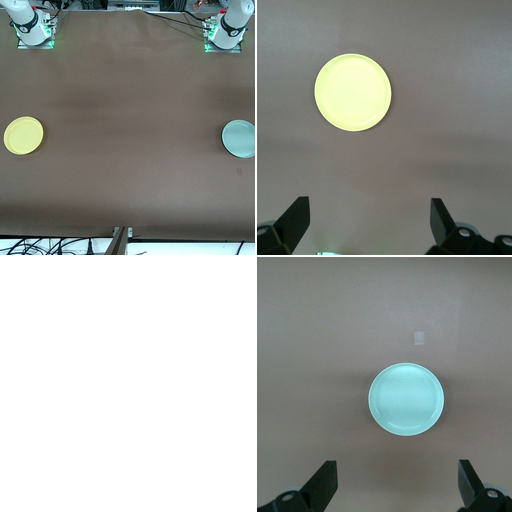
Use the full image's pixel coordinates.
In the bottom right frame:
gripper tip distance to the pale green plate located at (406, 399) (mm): 356
